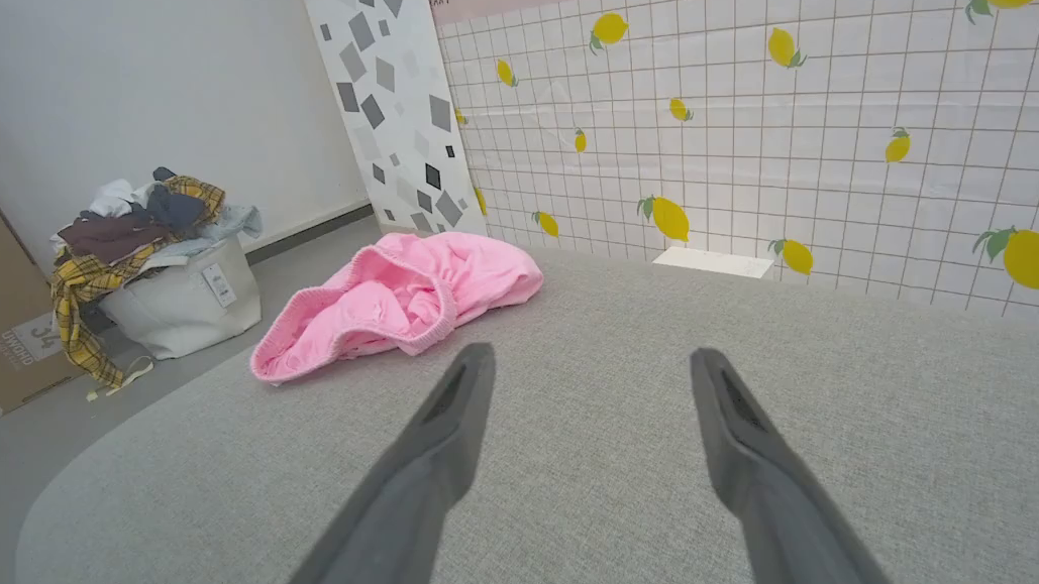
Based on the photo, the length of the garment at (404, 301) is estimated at 232 millimeters.
